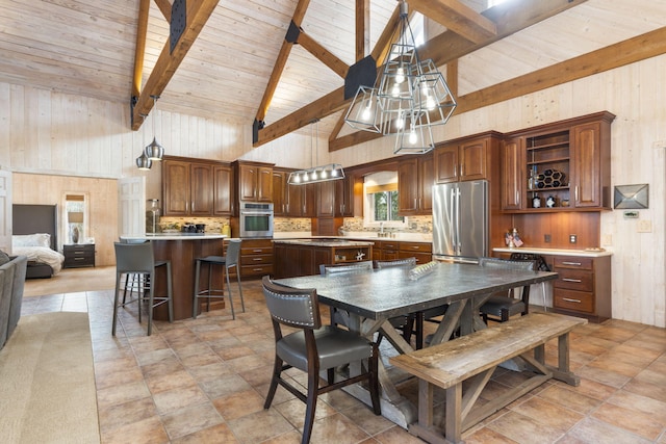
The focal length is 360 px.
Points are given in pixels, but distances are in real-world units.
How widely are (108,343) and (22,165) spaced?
14.1 ft

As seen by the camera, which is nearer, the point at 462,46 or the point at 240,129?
the point at 462,46

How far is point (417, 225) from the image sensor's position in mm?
7188

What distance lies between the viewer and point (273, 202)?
8.00 metres

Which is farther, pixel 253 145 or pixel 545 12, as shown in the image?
pixel 253 145

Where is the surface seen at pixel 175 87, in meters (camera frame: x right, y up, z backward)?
(-2.96, 2.52, -6.75)

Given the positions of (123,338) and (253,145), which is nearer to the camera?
(123,338)

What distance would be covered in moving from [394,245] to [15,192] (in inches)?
404

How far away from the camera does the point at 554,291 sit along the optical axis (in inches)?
181

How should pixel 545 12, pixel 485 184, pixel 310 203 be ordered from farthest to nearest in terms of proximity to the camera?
pixel 310 203 > pixel 485 184 > pixel 545 12

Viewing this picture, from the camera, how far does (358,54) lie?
475 centimetres

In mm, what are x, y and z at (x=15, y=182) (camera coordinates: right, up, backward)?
(-8555, 1064, -9688)

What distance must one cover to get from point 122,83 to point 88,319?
4.22 m

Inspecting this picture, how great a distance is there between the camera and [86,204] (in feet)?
34.7

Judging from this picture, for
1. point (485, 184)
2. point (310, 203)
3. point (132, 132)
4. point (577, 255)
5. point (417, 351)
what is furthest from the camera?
point (310, 203)

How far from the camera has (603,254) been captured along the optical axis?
429cm

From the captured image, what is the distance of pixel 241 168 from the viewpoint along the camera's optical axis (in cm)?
738

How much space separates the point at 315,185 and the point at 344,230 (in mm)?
1288

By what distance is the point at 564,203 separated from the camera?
4.84m

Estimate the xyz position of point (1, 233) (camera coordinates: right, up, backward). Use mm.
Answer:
(-5376, -186, -5840)

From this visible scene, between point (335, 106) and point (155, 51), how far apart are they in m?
3.26

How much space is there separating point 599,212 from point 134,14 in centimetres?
711

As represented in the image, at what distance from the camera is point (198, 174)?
23.3ft
